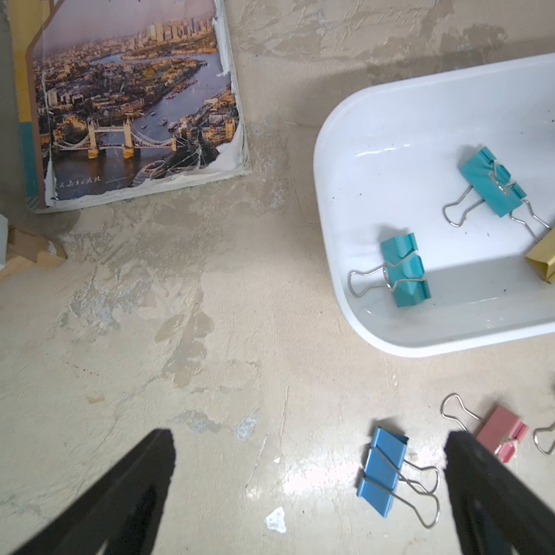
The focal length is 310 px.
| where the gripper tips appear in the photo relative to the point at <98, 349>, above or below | Below. |
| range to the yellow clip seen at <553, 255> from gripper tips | 236mm. |
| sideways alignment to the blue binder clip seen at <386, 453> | 55mm to the right. |
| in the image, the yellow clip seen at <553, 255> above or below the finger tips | Above. |
